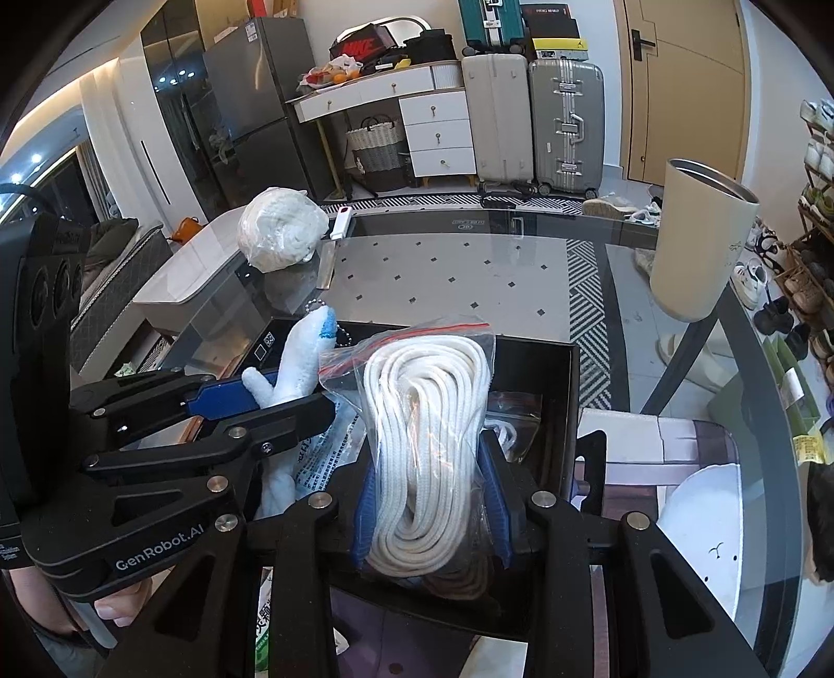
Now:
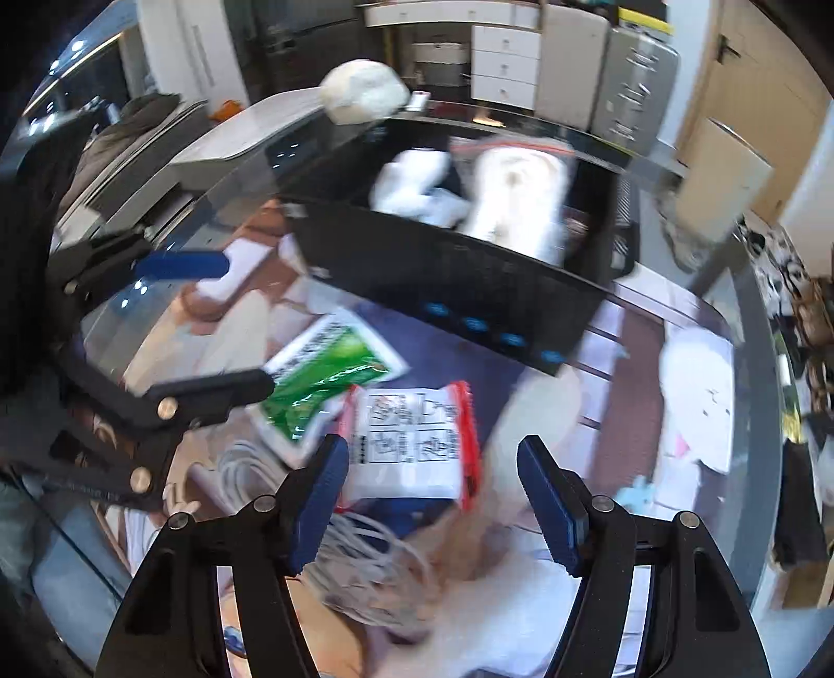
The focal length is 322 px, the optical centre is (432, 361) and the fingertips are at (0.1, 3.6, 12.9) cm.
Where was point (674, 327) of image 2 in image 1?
[668, 490]
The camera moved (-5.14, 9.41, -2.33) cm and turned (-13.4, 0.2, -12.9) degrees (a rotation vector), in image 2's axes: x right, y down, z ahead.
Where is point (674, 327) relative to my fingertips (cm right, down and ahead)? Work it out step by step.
In image 1: (668, 490)
Lens distortion: too large to triangulate
Depth ≈ 18.0 cm
Right of the camera ≈ 17.2 cm
Down from the camera ≈ -2.4 cm
Offset = (right, down, depth) - fingertips = (17.2, -2.4, 18.0) - (0.1, 3.6, 12.9) = (17.1, -6.0, 5.1) cm
Would the fingertips close on that exact spot? no
